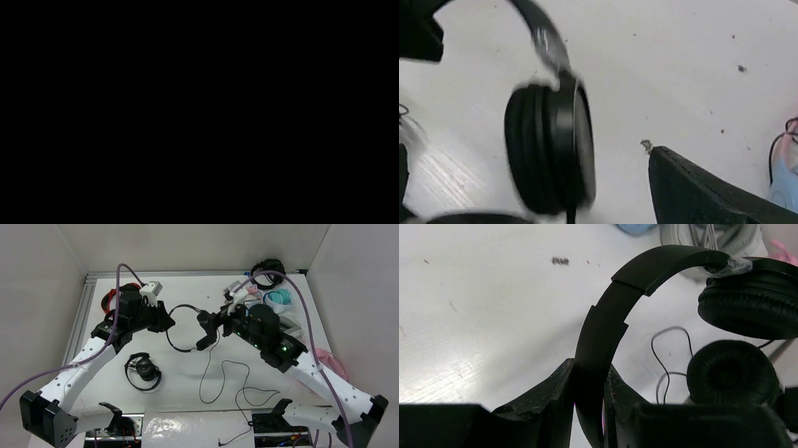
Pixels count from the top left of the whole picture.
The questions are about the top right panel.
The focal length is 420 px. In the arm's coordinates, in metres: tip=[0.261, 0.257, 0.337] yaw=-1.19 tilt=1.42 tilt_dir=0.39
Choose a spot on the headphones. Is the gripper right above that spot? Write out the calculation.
Headphones: pixel (549, 136)
Where the gripper would land: (538, 198)
Gap right in the picture ≈ 0.006 m
Gap up in the picture ≈ 0.021 m
Picture right, in the arm's axes = (cos(yaw), sin(yaw)) = (cos(-1.19), sin(-1.19)) = (0.372, -0.928)
Picture up, in the arm's axes = (-sin(yaw), cos(yaw)) = (0.928, 0.372)
Move = gap right × picture right + gap up × picture up = 0.006 × (0.372, -0.928) + 0.021 × (0.928, 0.372) = (0.022, 0.002) m
New position = tip + move = (0.261, 0.257) + (0.022, 0.002) = (0.283, 0.259) m
Length of the move = √(0.022² + 0.002²) = 0.022 m
Lined up (within 0.02 m)? 0.022 ≥ 0.02, so no
